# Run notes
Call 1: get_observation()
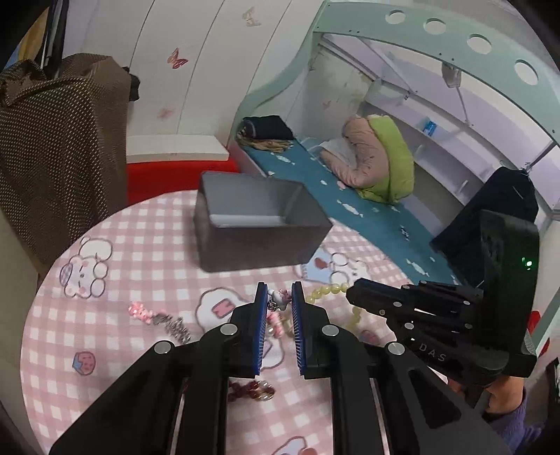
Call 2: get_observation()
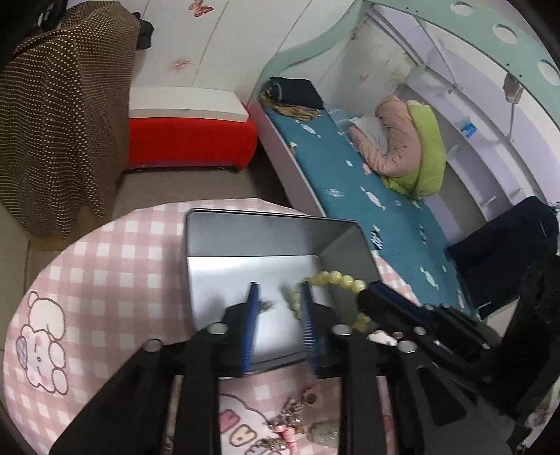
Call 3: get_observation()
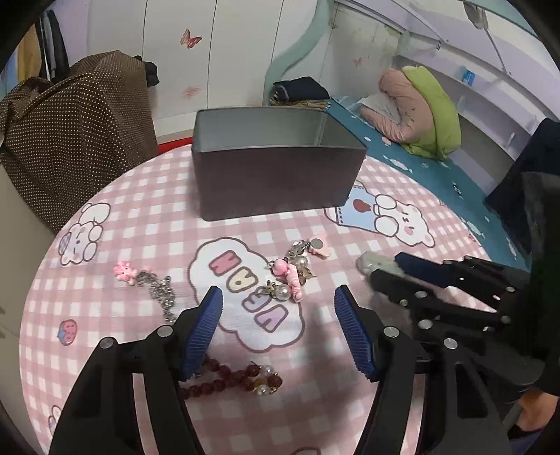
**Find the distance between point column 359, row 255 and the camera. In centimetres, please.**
18.0 cm

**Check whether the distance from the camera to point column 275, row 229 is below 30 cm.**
Yes

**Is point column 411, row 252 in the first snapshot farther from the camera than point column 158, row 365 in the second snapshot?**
Yes

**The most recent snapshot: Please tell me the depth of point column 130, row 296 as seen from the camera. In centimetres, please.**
12.7 cm

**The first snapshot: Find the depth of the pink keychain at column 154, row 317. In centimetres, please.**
16.3 cm

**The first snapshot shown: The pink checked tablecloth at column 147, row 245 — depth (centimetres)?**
21.4 cm

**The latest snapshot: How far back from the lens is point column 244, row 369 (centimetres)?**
11.2 cm

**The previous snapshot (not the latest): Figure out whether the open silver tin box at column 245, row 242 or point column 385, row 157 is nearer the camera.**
The open silver tin box at column 245, row 242

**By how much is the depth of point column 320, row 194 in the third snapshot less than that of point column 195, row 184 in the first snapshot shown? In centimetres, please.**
98.0 cm

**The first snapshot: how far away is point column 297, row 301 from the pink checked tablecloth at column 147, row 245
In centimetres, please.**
19.8 cm

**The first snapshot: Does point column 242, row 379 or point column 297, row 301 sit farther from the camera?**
Point column 242, row 379

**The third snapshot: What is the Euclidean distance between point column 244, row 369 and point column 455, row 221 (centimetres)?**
32.0 cm

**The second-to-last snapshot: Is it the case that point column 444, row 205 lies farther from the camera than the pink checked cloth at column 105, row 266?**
Yes

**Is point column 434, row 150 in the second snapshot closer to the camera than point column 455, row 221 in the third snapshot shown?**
No

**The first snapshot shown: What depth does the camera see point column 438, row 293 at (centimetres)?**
15.4 cm

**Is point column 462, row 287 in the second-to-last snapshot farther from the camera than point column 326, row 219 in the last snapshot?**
Yes

